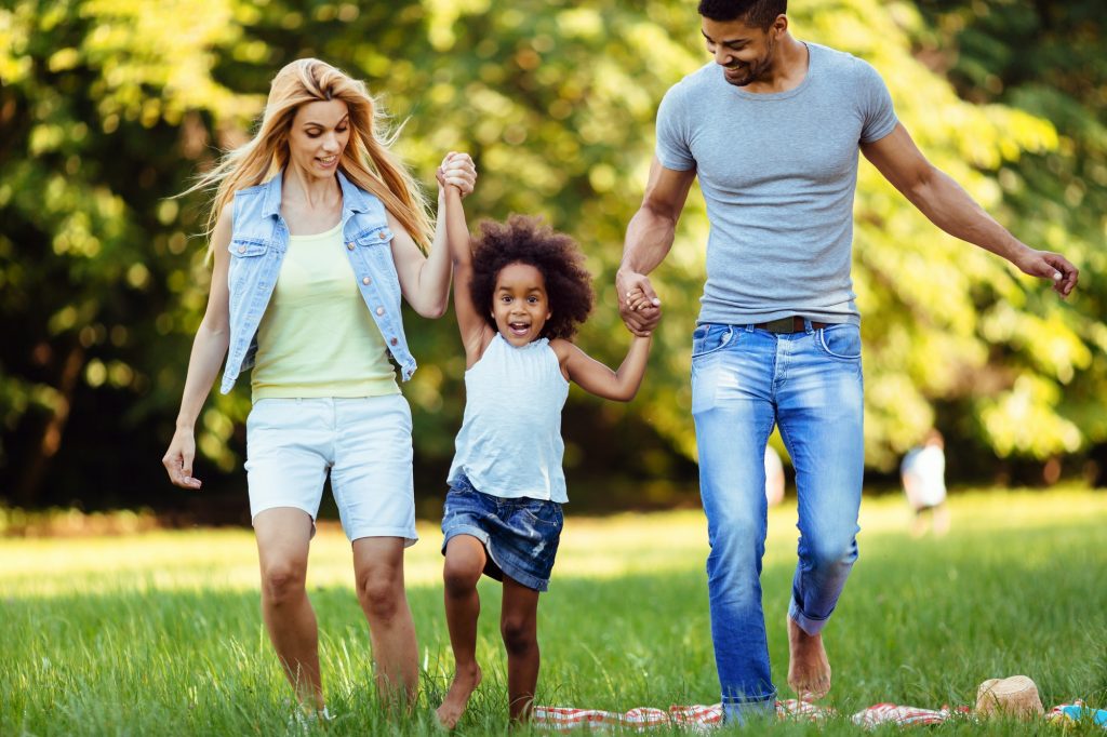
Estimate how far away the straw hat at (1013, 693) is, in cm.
861.7
